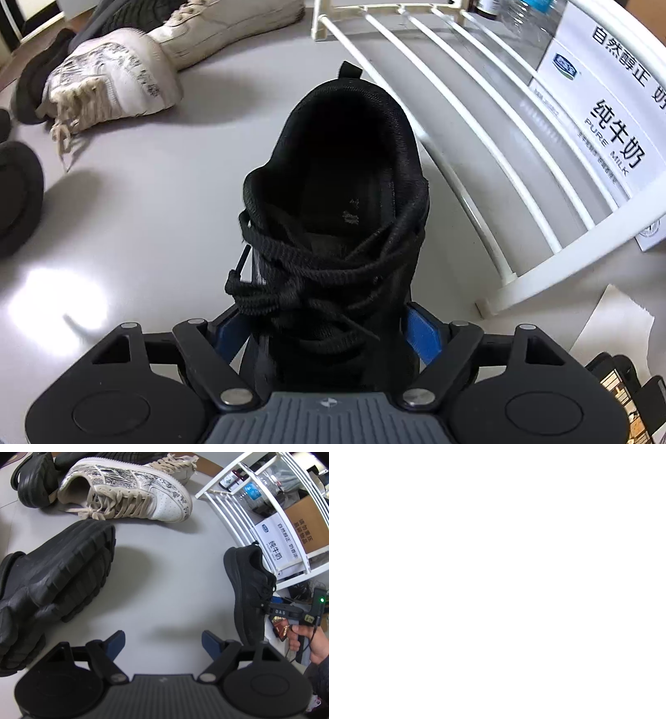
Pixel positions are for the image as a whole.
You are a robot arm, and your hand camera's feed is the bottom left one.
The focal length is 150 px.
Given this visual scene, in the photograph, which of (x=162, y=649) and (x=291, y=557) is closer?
(x=162, y=649)

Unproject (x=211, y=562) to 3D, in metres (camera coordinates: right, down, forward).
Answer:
(0.126, -0.090, 0.380)

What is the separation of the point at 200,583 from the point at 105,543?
0.234 metres

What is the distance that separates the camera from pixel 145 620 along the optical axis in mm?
263

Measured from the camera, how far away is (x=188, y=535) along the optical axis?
1.204 feet

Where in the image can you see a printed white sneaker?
[131,491]

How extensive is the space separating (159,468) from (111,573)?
0.311 meters

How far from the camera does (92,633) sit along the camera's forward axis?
0.217 meters

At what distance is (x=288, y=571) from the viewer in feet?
1.692

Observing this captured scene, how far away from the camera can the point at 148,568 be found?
29.1 cm

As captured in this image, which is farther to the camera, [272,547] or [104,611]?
[272,547]

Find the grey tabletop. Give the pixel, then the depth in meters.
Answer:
(164,575), 0.304 meters

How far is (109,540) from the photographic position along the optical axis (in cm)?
17.3

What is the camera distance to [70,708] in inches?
1.39

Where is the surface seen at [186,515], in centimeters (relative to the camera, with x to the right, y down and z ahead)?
(4.8, -16.9, 28.4)

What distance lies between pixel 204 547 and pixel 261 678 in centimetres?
37.8

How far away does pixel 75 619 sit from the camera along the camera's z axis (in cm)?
21.0

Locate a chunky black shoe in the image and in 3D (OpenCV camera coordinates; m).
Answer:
[53,583], at (-0.100, -0.011, 0.112)

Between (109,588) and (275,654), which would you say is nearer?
(275,654)

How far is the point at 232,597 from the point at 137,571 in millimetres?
264
